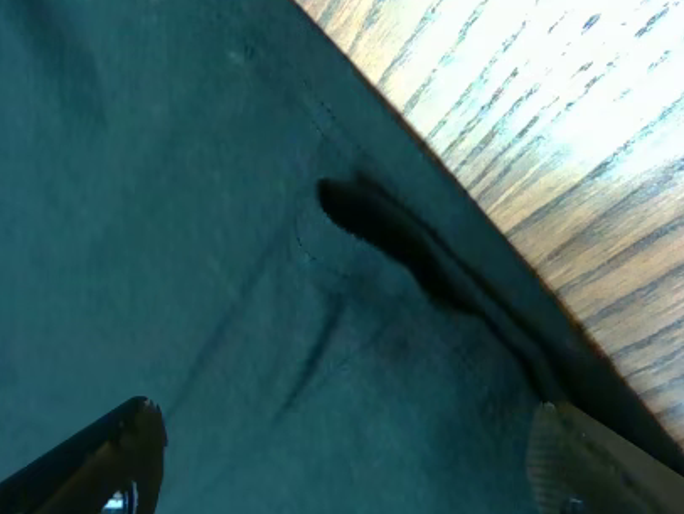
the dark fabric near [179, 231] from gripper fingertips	110 mm
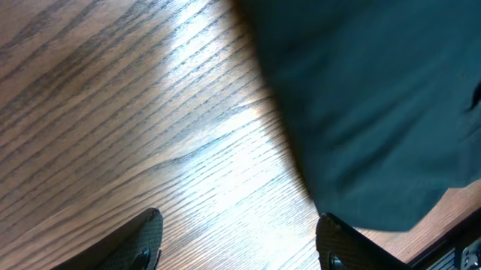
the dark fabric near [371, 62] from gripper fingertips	161 mm
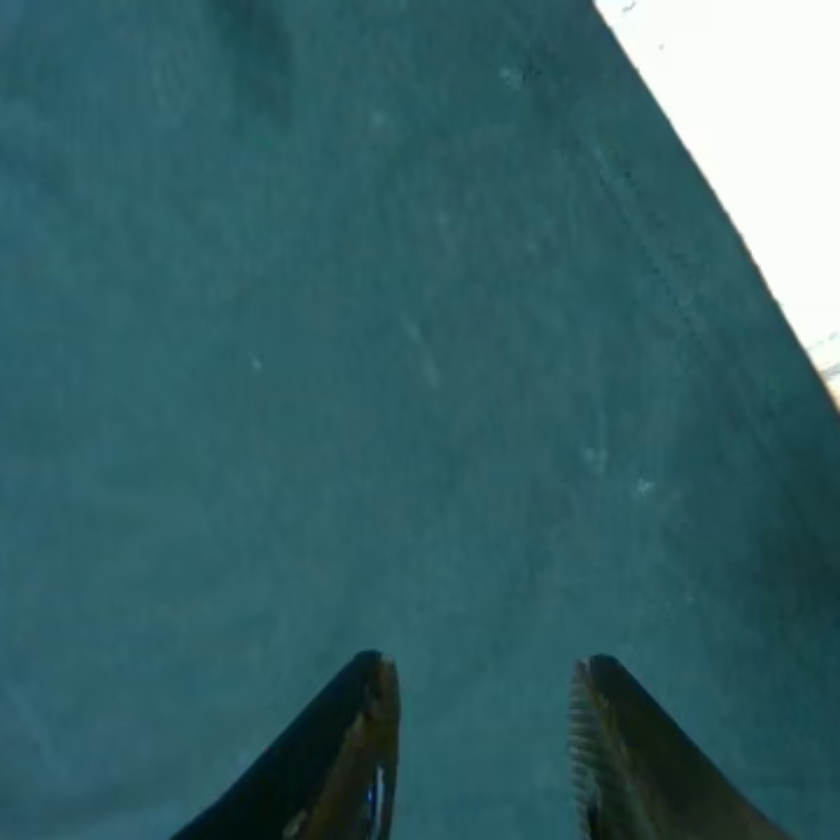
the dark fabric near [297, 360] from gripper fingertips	152 mm
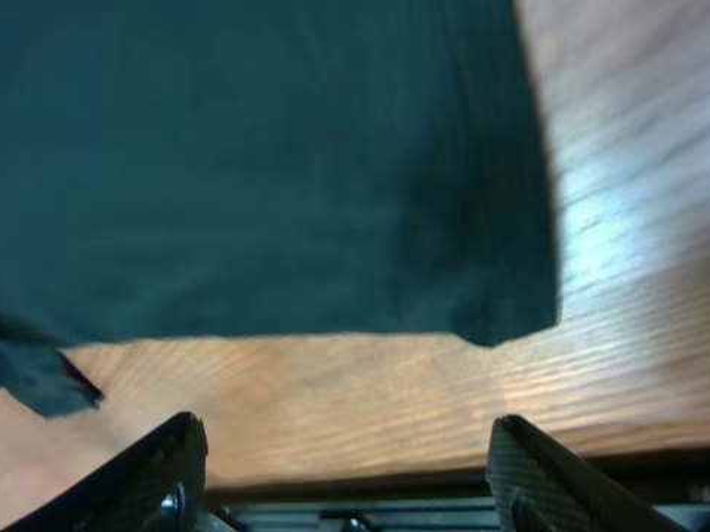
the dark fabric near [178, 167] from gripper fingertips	161 mm
